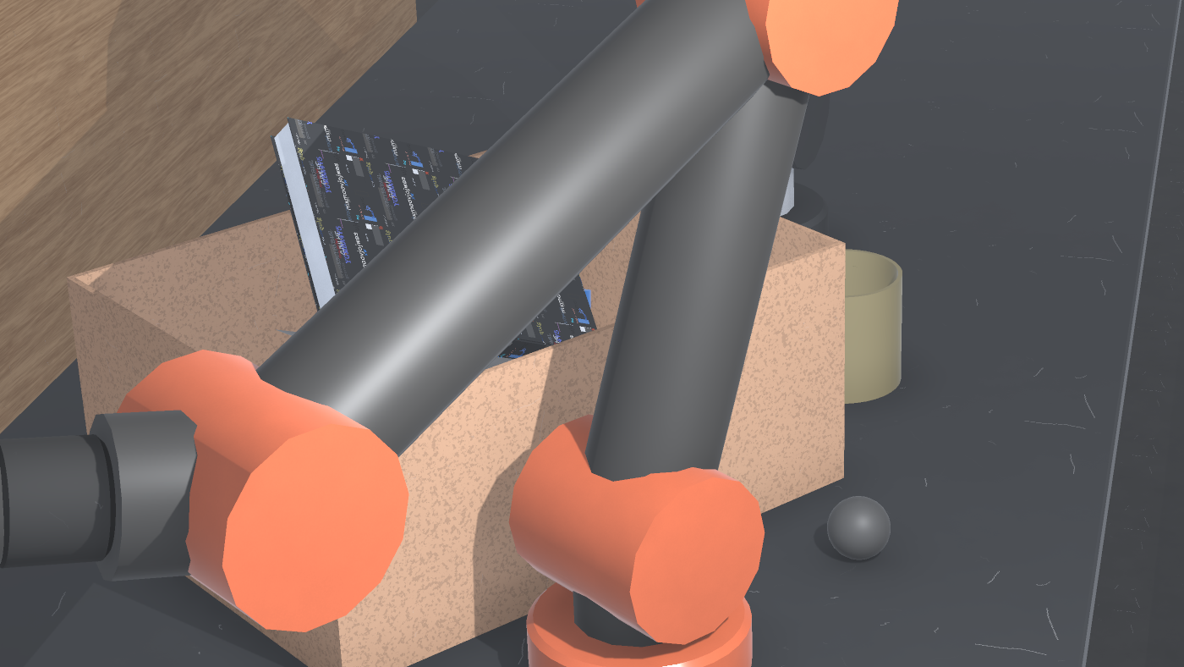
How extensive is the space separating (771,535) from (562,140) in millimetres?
448

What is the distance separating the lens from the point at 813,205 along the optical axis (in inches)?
81.34

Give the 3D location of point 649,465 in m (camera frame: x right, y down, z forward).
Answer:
(0.032, 0.073, 1.423)

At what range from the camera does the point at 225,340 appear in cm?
172.4

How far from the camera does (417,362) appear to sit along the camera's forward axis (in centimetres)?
120.5

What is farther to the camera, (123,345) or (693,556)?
(123,345)

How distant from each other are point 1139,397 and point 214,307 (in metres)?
1.88

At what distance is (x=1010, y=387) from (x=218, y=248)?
0.57m

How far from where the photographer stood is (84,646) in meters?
1.55

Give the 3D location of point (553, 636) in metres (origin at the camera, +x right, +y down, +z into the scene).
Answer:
(-0.022, 0.174, 1.472)

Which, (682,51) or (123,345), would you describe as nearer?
(682,51)

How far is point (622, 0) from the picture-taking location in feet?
8.90

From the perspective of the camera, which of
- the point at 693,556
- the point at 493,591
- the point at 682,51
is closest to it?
the point at 682,51

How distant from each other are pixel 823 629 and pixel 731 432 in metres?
0.16

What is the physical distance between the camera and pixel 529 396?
1510 millimetres

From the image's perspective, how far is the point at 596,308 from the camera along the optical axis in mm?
1879

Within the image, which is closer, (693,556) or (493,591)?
(693,556)

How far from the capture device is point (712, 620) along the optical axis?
1454mm

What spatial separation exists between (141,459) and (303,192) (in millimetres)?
456

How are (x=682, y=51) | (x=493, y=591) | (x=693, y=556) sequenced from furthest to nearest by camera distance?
1. (x=493, y=591)
2. (x=693, y=556)
3. (x=682, y=51)

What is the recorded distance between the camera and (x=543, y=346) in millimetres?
1627

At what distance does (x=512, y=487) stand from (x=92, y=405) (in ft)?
1.03

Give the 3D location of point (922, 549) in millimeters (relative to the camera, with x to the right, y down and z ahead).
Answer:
(209, 137, 1619)
